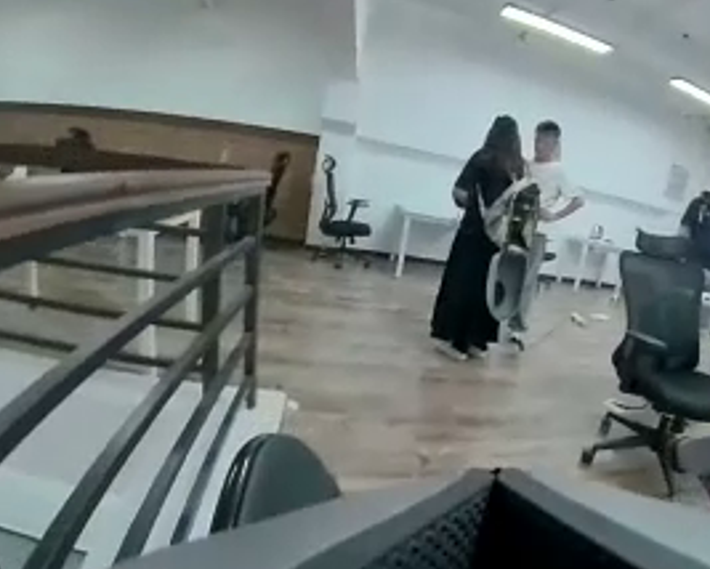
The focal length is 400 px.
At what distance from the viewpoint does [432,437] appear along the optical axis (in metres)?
1.72

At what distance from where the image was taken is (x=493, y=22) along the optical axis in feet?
14.15

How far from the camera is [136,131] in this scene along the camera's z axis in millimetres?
4994

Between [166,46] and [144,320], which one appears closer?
[144,320]

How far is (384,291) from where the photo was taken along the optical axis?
13.089 ft

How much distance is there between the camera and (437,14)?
442.1cm

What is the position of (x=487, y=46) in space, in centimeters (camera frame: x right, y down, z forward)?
(152.7, -308.9, 451.5)

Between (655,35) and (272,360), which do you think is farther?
(655,35)

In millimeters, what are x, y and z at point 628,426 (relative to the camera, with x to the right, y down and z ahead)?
(1302, 732, 1602)

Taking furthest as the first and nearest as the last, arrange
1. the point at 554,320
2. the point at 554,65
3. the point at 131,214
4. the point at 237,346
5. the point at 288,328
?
1. the point at 554,65
2. the point at 554,320
3. the point at 288,328
4. the point at 237,346
5. the point at 131,214

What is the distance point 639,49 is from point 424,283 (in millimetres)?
4070

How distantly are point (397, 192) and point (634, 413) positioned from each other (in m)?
4.04

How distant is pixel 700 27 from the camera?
2.85 metres

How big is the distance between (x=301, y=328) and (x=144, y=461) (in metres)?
1.56

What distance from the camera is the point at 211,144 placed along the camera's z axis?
505.2 cm

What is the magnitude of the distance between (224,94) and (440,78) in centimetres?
265.3

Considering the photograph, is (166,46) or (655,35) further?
(166,46)

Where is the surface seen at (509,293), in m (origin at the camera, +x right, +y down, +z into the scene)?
(0.967, 0.061, 2.424)

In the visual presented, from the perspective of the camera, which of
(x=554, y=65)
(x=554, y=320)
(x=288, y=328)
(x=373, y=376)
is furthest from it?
(x=554, y=65)

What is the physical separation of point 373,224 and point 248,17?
300.5cm

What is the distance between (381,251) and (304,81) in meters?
2.34

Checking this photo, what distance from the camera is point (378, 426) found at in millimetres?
1789

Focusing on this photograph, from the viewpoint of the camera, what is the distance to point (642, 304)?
1.59 metres
